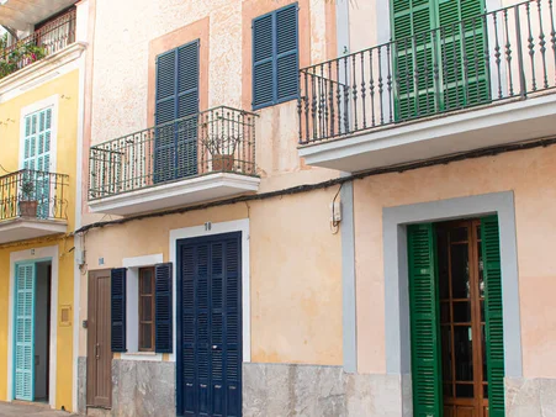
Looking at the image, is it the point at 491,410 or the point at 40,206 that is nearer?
the point at 491,410

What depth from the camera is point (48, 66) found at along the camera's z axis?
15643 mm

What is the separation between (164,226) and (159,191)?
1152mm

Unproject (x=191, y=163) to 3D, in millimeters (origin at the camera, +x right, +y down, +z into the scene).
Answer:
(-1346, -702, 12100)

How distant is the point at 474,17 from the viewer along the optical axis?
8.21 m

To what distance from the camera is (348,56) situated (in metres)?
9.34

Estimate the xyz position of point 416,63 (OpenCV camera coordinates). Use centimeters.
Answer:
(155, -163, 877)

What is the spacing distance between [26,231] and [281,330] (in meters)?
6.52

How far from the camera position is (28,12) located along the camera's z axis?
57.0ft

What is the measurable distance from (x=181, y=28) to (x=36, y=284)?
6488mm

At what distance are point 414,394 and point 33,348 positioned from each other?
29.0 feet

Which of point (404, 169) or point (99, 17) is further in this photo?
point (99, 17)

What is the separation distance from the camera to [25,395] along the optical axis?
15.4 meters

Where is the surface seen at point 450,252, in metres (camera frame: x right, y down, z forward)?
(2.08, 0.53, 9.44)

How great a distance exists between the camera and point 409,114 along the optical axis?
9.01 m

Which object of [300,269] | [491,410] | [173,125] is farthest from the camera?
[173,125]

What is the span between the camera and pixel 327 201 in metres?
10.3

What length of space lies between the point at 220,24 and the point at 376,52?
3188 mm

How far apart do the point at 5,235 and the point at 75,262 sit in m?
1.96

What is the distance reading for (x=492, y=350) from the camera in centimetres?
871

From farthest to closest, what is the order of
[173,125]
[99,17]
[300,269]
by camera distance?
[99,17] > [173,125] > [300,269]

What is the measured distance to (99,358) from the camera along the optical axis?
13.7m

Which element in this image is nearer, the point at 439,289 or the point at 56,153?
the point at 439,289
